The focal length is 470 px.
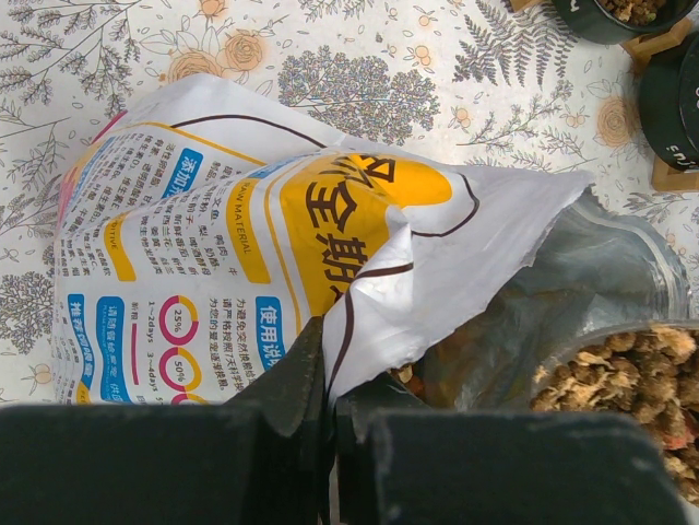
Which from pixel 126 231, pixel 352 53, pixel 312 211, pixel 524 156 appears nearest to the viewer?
pixel 312 211

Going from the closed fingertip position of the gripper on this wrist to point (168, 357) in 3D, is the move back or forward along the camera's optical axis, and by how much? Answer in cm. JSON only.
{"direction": "forward", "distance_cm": 2.5}

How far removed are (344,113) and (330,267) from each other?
10.29 inches

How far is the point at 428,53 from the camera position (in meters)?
0.383

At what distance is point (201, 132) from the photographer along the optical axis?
0.192 m

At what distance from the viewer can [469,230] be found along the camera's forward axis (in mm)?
130

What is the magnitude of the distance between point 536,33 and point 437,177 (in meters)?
0.336

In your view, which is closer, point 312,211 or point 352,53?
point 312,211

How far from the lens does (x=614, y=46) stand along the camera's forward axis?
423mm

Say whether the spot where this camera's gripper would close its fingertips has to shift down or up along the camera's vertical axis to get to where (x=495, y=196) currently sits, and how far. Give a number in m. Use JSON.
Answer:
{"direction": "up", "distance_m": 0.040}

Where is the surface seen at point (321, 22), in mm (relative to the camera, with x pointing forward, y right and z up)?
(360, -22, 184)

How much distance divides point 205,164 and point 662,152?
412mm

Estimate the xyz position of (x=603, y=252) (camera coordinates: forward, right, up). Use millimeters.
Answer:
(127, 68, 3)

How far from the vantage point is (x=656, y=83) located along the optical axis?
1.330 ft

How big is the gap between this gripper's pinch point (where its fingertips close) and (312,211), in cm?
3.7

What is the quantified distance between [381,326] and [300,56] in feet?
1.019

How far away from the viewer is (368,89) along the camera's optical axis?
0.374 metres

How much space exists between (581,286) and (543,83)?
343mm

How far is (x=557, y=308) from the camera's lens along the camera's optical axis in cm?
12.6

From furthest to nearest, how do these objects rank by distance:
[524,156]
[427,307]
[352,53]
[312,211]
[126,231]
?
1. [524,156]
2. [352,53]
3. [126,231]
4. [312,211]
5. [427,307]

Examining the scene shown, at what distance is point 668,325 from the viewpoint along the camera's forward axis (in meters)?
0.123

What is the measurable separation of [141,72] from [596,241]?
0.326 m

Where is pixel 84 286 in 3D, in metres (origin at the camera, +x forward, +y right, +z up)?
(0.184, -0.106, -0.009)

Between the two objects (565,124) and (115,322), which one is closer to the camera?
(115,322)

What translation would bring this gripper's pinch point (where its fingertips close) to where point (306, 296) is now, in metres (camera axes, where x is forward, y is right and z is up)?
(-0.003, -0.008, 0.010)

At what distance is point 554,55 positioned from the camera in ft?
1.345

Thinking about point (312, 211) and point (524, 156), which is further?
point (524, 156)
